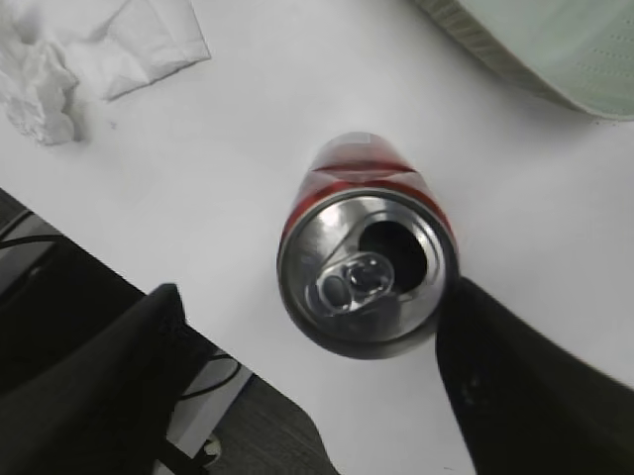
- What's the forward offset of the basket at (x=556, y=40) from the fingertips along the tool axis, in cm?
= 15.9
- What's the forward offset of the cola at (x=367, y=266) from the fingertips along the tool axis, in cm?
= 1.6
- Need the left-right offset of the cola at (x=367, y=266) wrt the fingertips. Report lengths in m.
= right 0.015
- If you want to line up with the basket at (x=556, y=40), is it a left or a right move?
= right
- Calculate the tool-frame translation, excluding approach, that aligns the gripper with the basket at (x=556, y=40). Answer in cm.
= right 12.5, up 5.3
